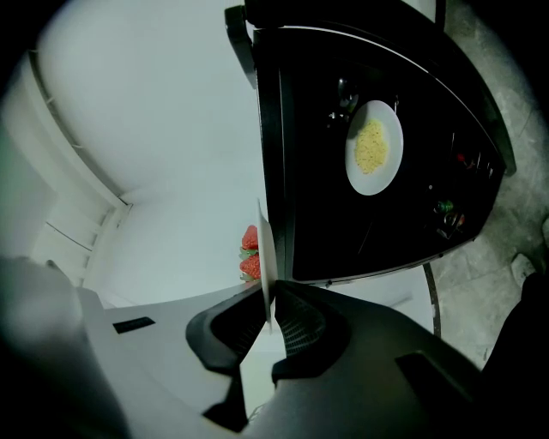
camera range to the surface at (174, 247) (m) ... 0.746
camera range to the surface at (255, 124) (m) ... 0.609
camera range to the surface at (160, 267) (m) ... 0.684
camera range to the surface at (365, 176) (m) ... 0.193
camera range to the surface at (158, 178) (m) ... 0.837
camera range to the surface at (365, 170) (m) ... 0.190
